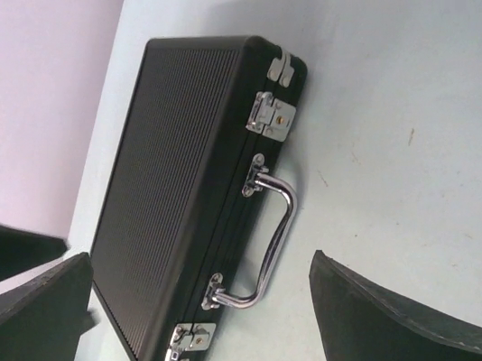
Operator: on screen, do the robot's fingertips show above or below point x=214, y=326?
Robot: above
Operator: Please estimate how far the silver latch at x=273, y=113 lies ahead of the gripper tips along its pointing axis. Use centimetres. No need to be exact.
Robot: 16
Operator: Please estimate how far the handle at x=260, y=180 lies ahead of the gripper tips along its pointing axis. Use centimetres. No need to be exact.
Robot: 13
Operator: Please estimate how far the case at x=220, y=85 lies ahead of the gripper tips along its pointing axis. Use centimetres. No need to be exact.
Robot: 19
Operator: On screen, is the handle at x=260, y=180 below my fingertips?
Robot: no
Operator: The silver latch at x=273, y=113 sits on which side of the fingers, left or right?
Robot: right
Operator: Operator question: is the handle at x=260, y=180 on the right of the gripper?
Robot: yes
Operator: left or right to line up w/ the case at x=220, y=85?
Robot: right
